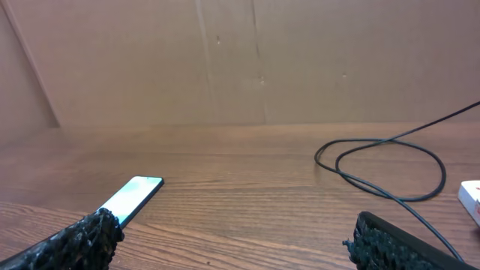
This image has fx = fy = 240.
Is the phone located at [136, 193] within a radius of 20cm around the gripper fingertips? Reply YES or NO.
NO

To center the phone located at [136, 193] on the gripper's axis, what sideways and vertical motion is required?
18.7cm left, 21.0cm down

